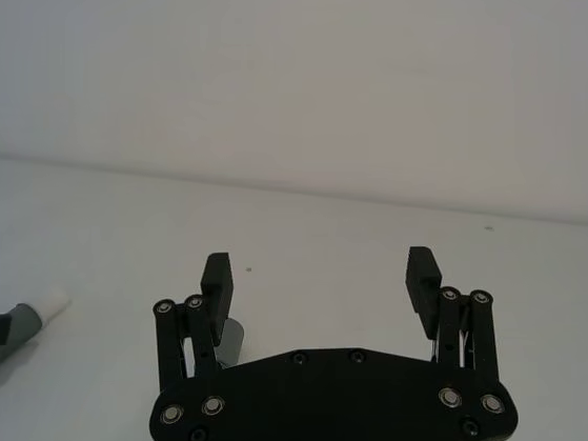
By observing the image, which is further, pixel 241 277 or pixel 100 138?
pixel 100 138

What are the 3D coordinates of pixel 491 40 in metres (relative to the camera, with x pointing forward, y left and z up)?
(0.412, -0.203, 0.185)

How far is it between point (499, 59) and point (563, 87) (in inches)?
3.02

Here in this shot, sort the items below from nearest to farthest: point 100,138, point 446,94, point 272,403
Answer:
point 272,403 → point 446,94 → point 100,138

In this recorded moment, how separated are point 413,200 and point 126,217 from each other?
35.3cm

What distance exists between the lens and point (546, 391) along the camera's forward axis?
12.19 inches

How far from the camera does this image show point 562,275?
41.8cm

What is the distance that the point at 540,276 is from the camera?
416 millimetres

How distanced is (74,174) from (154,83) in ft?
0.557

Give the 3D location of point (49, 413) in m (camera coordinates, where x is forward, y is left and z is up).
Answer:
(0.287, 0.167, -0.132)

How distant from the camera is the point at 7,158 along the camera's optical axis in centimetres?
59.5

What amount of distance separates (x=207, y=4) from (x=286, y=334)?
354 mm

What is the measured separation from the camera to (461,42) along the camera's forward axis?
0.418 meters

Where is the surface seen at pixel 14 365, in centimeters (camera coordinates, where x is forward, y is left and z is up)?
(31.6, 21.1, -10.9)

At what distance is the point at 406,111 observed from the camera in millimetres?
469

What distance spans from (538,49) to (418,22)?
0.413 feet

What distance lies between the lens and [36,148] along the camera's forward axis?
1.946ft

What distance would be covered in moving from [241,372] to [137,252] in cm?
34.5

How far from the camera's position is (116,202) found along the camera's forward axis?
504 millimetres

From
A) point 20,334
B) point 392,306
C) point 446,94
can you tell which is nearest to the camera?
point 20,334

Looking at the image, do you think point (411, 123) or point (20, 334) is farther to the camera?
point (411, 123)

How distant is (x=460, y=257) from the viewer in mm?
438

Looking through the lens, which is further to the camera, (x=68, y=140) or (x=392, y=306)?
(x=68, y=140)
